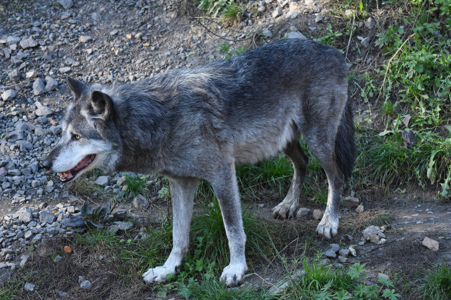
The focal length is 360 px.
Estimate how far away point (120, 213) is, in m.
4.359
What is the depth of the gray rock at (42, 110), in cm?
577.0
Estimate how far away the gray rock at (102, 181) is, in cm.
513.3
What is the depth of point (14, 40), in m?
6.582
